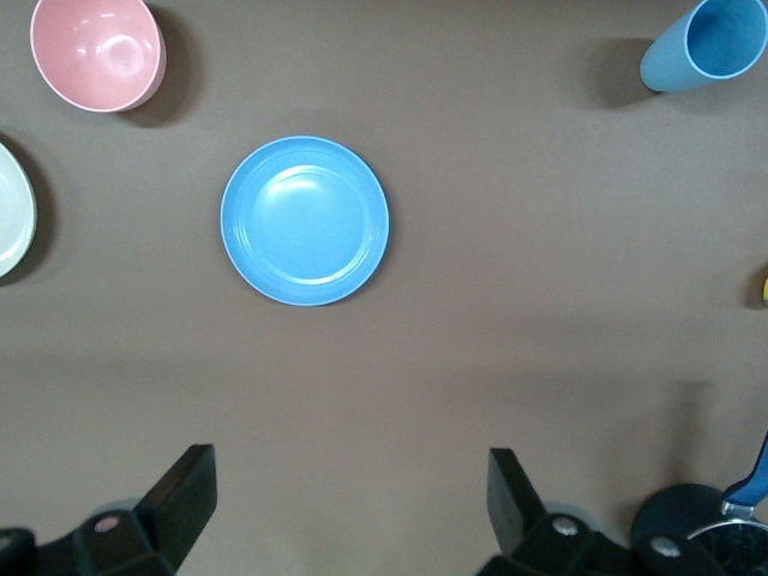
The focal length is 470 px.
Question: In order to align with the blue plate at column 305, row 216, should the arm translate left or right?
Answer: left

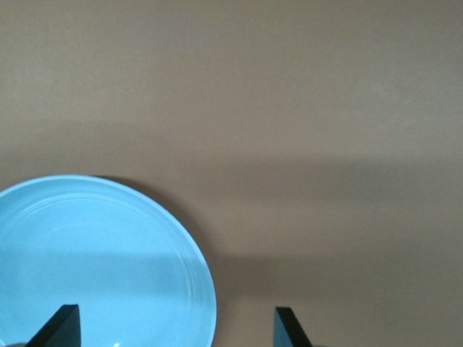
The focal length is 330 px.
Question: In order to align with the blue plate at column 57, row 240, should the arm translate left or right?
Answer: left

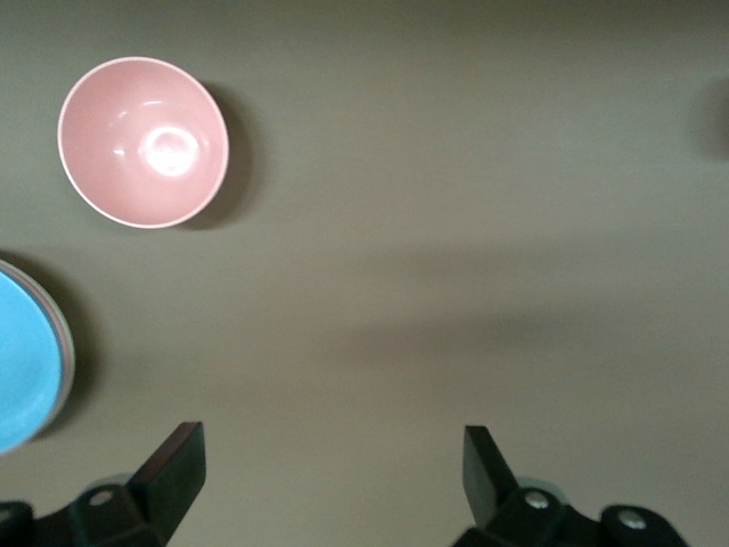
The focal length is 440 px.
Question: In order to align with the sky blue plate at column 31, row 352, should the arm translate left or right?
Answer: left

